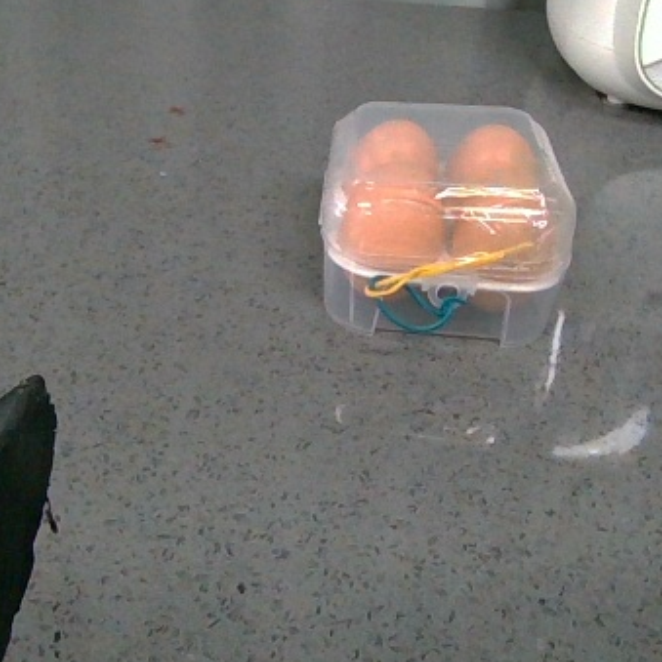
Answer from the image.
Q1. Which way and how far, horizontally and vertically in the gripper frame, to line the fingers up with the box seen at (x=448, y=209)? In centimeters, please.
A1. 4.8 right / 7.1 down

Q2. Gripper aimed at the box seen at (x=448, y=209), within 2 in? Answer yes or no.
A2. no

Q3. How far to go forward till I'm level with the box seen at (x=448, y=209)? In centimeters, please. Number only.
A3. 19.1

